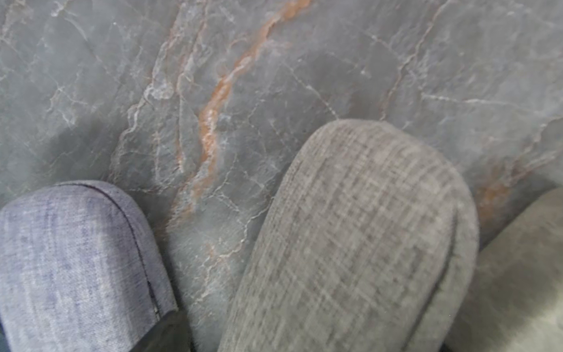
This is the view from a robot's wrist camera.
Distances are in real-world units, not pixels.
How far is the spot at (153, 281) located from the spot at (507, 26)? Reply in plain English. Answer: The spot at (153, 281) and the spot at (507, 26) are 16.0cm apart.
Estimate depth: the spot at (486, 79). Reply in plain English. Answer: Measured from the camera, the spot at (486, 79) is 9.3cm away.
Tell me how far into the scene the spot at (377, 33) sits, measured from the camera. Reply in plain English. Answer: The distance from the camera to the spot at (377, 33) is 9.7cm.
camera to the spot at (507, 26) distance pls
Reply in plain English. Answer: From the lens, the spot at (507, 26) is about 8.9cm away.
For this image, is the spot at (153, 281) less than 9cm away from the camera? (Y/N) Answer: N
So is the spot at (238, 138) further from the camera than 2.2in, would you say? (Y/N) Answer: Y
